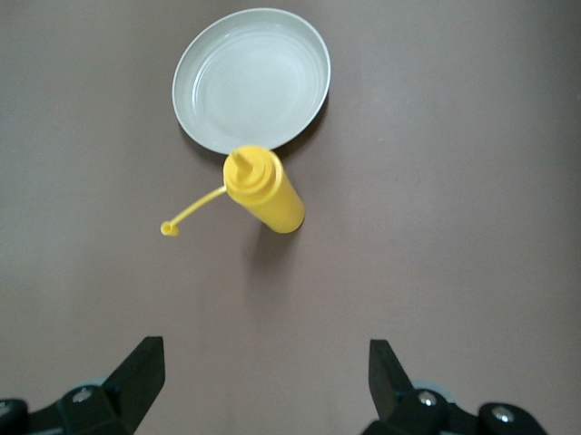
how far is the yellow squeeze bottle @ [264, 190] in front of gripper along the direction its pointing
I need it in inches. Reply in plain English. The fingertips would draw level with the yellow squeeze bottle @ [264, 190] after a forward move of 4.3 inches.
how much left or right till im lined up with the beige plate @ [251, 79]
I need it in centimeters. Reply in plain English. The side-to-side move that centers the gripper on the beige plate @ [251, 79] is 3.8 centimeters to the left.
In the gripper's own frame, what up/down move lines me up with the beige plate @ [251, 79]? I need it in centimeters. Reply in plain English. The gripper's vertical error to the beige plate @ [251, 79], expressed in its own frame, is 20.3 centimeters up.
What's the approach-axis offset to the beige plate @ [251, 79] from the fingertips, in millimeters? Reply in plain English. Measured along the approach axis, the fingertips are short of the beige plate @ [251, 79] by 306 millimeters.
